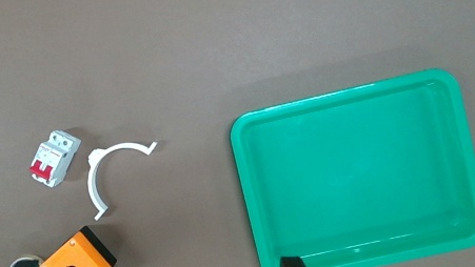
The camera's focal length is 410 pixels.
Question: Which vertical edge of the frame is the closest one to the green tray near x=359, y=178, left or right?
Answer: right

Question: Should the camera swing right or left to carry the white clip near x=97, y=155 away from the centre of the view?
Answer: right

